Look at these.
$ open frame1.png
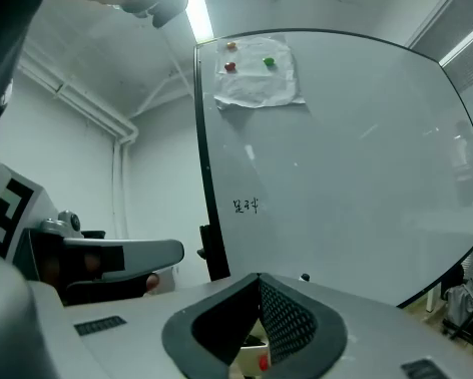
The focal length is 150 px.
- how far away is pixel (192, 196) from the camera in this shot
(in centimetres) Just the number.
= 212.8
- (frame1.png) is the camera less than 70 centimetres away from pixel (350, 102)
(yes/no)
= Yes
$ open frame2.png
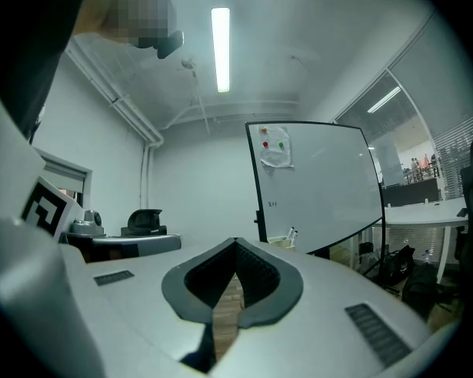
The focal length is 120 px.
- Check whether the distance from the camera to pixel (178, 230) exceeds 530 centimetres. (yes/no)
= No
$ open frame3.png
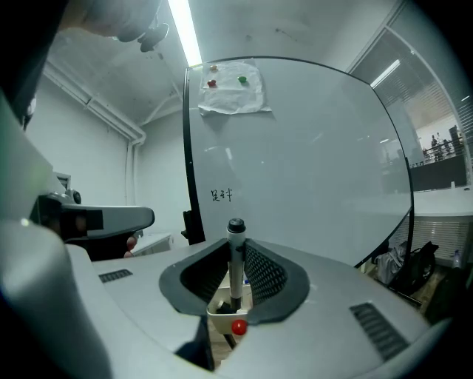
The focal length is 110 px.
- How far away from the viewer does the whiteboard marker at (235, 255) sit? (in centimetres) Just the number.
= 9.7
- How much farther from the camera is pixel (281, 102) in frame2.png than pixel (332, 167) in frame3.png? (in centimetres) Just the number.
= 201.7
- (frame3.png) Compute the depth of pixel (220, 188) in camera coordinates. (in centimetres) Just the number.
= 25.4
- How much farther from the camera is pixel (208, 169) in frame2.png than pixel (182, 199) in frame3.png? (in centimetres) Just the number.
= 46.9
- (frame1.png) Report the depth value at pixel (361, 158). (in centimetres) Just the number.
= 26.4
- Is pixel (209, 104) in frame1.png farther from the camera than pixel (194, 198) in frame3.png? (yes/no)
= Yes
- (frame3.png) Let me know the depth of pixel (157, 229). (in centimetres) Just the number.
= 185.9
